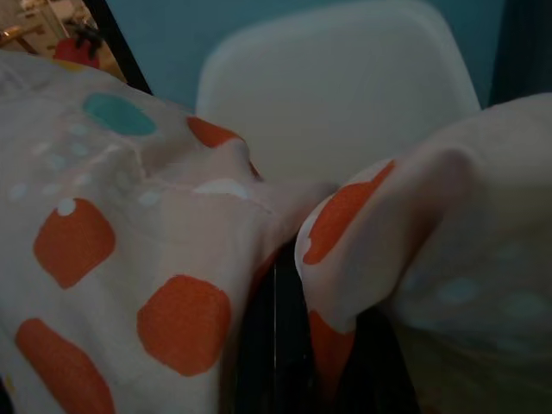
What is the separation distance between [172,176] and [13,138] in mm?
56

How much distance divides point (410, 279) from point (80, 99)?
4.79 inches

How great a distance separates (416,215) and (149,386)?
0.057 meters

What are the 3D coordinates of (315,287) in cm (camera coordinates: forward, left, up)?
(6.4, -0.7, -1.5)

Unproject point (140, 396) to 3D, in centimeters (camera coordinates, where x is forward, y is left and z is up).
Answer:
(6.4, 2.5, -3.6)

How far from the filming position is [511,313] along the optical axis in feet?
0.209

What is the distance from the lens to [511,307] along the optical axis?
0.207 ft

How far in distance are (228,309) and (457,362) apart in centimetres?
5.4

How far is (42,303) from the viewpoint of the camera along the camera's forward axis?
0.080 m

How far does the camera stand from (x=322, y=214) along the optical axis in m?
0.069

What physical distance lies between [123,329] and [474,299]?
0.068 metres

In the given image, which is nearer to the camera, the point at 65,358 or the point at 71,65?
the point at 65,358

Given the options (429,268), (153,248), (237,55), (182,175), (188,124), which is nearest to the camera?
(429,268)

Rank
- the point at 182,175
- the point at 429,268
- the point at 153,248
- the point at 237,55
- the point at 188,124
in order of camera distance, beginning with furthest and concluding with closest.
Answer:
the point at 237,55 > the point at 188,124 > the point at 182,175 > the point at 153,248 > the point at 429,268

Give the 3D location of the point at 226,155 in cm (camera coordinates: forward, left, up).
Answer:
(11.6, 1.7, 1.6)

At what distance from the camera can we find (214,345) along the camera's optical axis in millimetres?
63

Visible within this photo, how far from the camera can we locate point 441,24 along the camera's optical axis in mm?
298

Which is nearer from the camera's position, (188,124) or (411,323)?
(411,323)

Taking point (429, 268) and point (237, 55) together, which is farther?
point (237, 55)

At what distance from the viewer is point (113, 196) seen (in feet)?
0.306

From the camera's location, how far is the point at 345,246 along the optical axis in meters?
0.061

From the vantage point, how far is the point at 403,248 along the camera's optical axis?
0.199ft

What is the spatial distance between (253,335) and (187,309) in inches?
0.57
